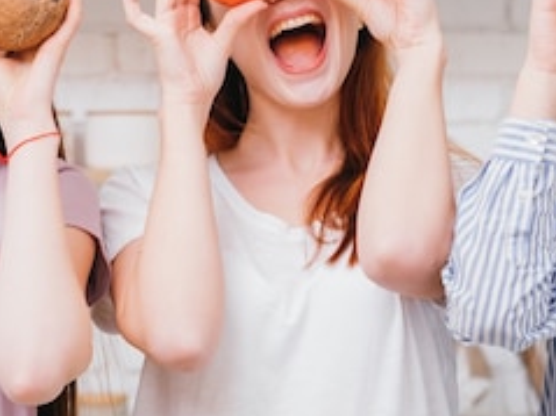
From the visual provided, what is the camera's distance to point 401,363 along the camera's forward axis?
216cm

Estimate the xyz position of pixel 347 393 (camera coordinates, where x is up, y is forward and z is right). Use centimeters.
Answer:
(-20, 213, 7)

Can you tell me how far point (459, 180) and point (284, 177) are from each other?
0.20 meters

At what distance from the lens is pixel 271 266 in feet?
7.21

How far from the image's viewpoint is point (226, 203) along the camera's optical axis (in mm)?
2247

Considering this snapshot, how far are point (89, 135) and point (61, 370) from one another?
5.53 ft

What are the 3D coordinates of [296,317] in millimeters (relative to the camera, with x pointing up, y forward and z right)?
(-118, 2162, 20)

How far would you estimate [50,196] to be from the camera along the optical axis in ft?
6.75

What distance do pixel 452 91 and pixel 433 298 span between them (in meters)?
1.72

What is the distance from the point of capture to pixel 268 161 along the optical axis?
2303 millimetres

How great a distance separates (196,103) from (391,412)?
0.40 metres

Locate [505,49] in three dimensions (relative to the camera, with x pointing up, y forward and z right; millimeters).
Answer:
(305, 3890, 438)

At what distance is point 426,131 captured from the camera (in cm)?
217

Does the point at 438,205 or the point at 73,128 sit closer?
the point at 438,205

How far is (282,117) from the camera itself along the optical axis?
230 centimetres

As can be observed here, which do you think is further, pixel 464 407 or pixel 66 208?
pixel 464 407

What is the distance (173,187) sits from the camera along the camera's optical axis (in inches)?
84.0

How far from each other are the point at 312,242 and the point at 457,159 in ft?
0.84

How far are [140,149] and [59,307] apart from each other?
167 cm

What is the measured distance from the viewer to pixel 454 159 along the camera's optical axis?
2.37 m
